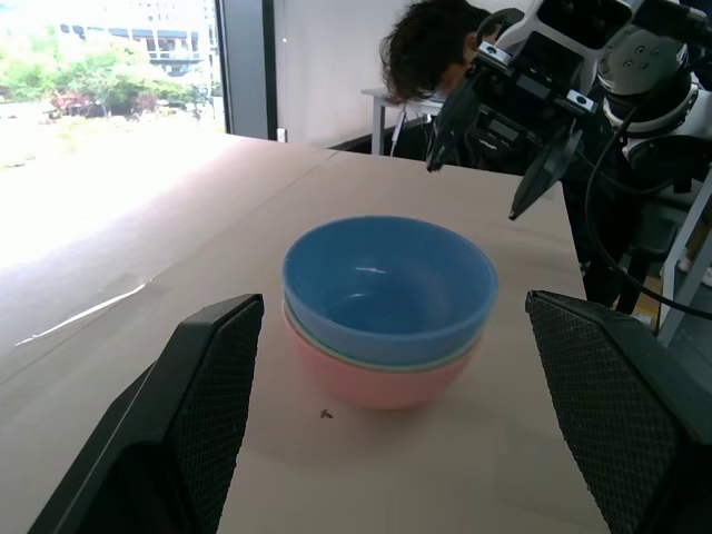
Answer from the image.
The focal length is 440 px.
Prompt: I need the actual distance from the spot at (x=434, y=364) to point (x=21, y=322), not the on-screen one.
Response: ~0.315 meters.

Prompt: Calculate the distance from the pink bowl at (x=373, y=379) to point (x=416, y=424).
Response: ~0.055 meters.

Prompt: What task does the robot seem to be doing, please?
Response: Handling stacked bowls

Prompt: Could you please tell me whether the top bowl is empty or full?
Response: The top bowl looks empty.

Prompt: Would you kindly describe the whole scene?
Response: A blue bowl is nested on top of a pink one, with a thin greenish rim between them, on a light brown tabletop. Dark gripper fingers frame the view, and another robot arm with a black gripper reaches in at the upper right. A person with dark hair is in the background, and a bright window on the left shows greenery and a building outside.

